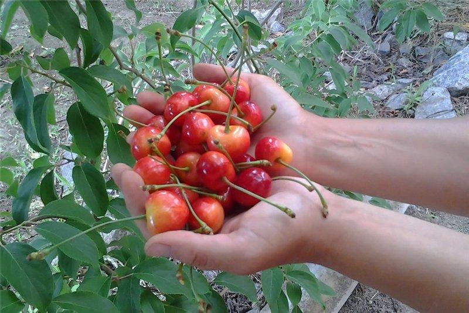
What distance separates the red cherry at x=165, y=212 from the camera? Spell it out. three hundred twenty-two millimetres
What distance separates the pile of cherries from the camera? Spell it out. three hundred forty-six millimetres
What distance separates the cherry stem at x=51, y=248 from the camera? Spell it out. two hundred eighty-four millimetres
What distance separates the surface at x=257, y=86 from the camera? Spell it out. four hundred forty-six millimetres
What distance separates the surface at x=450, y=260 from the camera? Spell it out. three hundred thirty-nine millimetres
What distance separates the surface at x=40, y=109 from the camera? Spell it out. three hundred thirty-one millimetres
